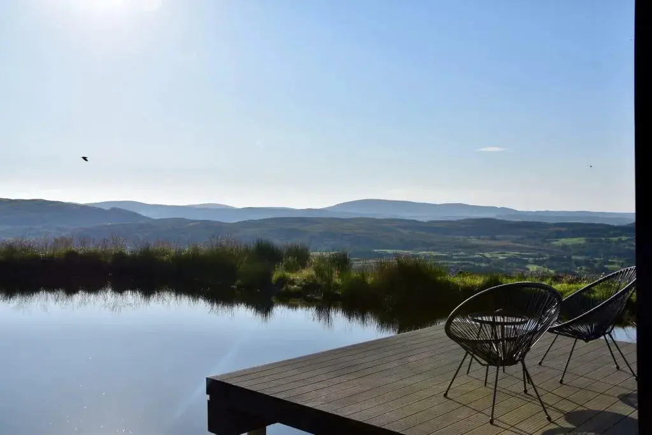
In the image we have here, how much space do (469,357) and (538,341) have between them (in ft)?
2.84

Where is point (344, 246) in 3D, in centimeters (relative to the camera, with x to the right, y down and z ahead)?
(35, 53, 1172)

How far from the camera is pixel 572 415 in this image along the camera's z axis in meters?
3.06

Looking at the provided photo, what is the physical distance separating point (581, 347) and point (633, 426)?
177 centimetres

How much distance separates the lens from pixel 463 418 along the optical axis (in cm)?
296

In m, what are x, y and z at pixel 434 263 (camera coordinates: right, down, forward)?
(1.61, 0.69, 9.30)

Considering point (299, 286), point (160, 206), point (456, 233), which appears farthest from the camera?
point (160, 206)

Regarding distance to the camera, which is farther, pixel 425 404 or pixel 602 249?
pixel 602 249

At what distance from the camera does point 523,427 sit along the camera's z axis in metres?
2.88

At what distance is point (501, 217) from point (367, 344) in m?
36.4

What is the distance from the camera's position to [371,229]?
27125 millimetres

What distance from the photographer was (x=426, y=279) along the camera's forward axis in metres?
8.94

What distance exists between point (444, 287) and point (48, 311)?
5.58 metres

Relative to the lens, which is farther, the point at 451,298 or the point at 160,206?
the point at 160,206

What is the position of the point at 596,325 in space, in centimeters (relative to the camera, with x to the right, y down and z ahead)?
(154, 61, 356)

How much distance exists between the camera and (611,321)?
145 inches

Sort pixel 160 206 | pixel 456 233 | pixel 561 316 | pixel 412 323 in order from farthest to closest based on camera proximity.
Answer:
pixel 160 206
pixel 456 233
pixel 412 323
pixel 561 316

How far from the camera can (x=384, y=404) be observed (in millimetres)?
3146

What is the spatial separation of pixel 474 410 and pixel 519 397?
405 millimetres

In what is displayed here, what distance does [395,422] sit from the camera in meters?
2.87

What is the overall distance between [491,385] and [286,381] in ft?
3.83

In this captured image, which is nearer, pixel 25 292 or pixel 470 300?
pixel 470 300

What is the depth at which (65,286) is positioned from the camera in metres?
11.2
